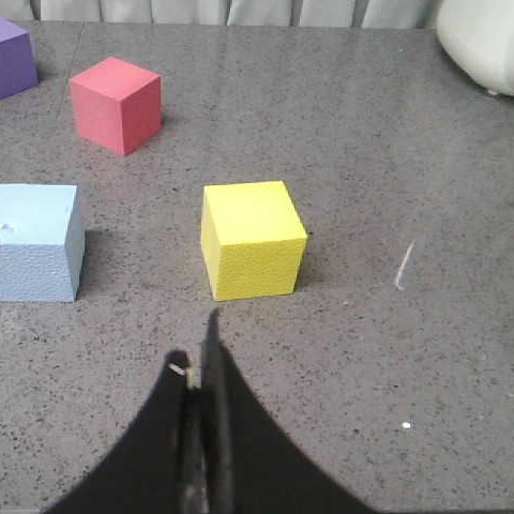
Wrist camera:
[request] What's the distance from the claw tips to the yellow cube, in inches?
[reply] 9.3 in
